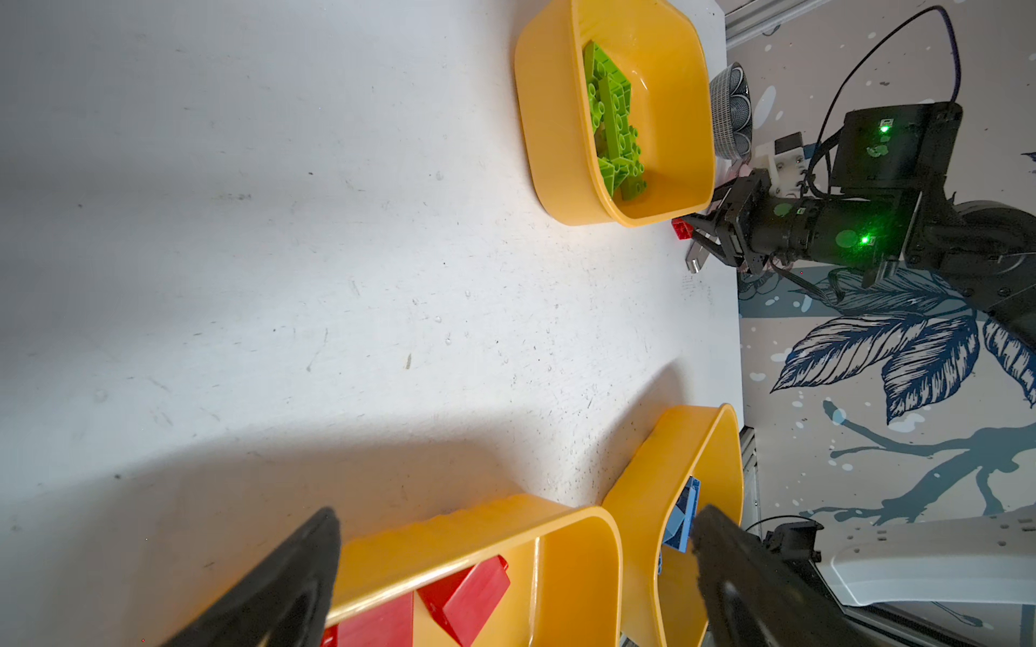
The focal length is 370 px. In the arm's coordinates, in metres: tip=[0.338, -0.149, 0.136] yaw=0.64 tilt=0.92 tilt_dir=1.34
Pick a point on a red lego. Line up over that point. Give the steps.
Red lego: pixel (462, 598)
Spot straight below the gripper: (336, 439)
Gap right in the picture ≈ 0.052 m
Gap up in the picture ≈ -0.080 m
Picture right, in the arm's axes = (cos(yaw), sin(yaw)) = (cos(0.64), sin(0.64)) = (0.802, 0.597)
Picture up, in the arm's axes = (-sin(yaw), cos(yaw)) = (-0.597, 0.802)
Move = gap right × picture right + gap up × picture up = 0.052 × (0.802, 0.597) + (-0.080) × (-0.597, 0.802) = (0.089, -0.033) m
New position = tip + move = (0.338, -0.149) + (0.089, -0.033) = (0.427, -0.182) m
Distance to move = √(0.089² + (-0.033)²) = 0.095 m
Lined up before the move (within 0.02 m)? 0.095 ≥ 0.02, so no
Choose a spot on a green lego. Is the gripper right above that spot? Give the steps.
Green lego: pixel (609, 88)
Spot straight below the gripper: (336, 439)
Gap right in the picture ≈ 0.208 m
Gap up in the picture ≈ 0.252 m
Picture right, in the arm's axes = (cos(yaw), sin(yaw)) = (cos(0.64), sin(0.64)) = (0.802, 0.597)
Picture up, in the arm's axes = (-sin(yaw), cos(yaw)) = (-0.597, 0.802)
Move = gap right × picture right + gap up × picture up = 0.208 × (0.802, 0.597) + 0.252 × (-0.597, 0.802) = (0.016, 0.326) m
New position = tip + move = (0.338, -0.149) + (0.016, 0.326) = (0.354, 0.177) m
Distance to move = √(0.016² + 0.326²) = 0.326 m
Lined up (within 0.02 m)? 0.326 ≥ 0.02, so no
